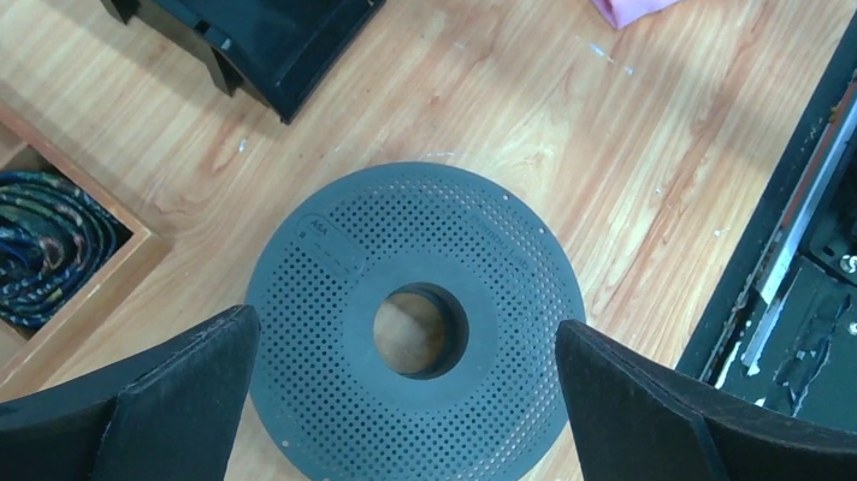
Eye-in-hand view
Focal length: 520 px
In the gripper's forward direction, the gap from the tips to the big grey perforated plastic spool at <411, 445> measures 2.4 centimeters.
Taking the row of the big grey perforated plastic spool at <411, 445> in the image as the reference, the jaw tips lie above it.
